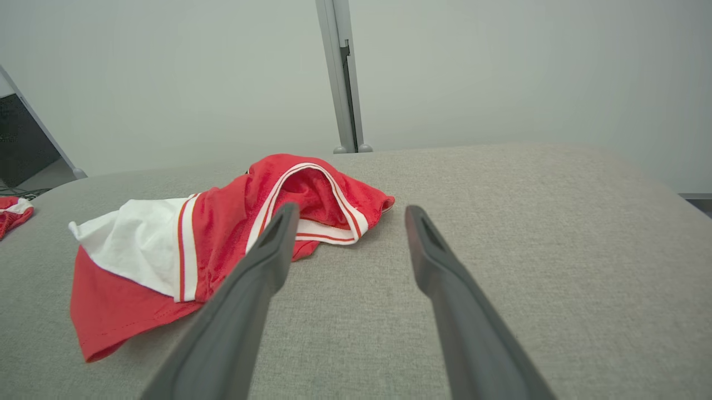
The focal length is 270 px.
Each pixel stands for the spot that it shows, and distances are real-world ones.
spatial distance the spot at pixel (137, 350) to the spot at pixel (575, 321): 33.3 cm
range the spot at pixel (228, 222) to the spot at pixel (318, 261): 8.6 cm
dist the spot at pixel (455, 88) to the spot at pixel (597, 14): 29.3 cm
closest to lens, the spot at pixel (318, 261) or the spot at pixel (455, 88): the spot at pixel (318, 261)
